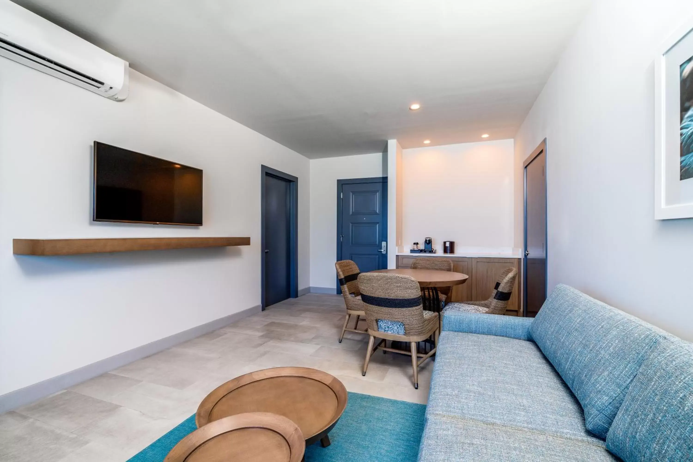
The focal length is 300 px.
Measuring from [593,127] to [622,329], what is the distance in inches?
56.9

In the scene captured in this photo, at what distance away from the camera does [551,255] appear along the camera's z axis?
9.48 ft

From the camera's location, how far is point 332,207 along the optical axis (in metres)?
6.16

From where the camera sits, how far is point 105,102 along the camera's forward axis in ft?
8.69

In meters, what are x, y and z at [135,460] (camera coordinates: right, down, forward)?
(-1.12, 1.22, 1.60)

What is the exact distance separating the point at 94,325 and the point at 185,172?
1.67 m

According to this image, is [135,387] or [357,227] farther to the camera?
[357,227]

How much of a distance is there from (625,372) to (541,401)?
354 mm

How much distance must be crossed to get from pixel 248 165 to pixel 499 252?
4.25 meters

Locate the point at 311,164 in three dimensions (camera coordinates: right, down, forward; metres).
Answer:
(-0.75, -1.41, 6.38)

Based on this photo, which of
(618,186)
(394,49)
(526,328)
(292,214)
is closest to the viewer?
(618,186)

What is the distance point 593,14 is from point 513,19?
47 centimetres

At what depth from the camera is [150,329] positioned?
3043mm

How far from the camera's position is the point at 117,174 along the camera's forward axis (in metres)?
2.59

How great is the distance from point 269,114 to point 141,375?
3172 millimetres

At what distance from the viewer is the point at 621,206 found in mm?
1665

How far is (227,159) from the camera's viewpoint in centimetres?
408

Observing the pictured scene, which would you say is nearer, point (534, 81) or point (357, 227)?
point (534, 81)

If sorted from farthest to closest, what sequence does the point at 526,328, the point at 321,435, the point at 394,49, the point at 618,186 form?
the point at 394,49 > the point at 526,328 > the point at 618,186 > the point at 321,435

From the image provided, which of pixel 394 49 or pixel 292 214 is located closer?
pixel 394 49

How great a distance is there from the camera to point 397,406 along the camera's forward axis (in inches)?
82.9

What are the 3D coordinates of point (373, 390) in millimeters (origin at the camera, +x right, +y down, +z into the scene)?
(208, 1232, 2328)

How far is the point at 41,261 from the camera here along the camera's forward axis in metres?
2.24
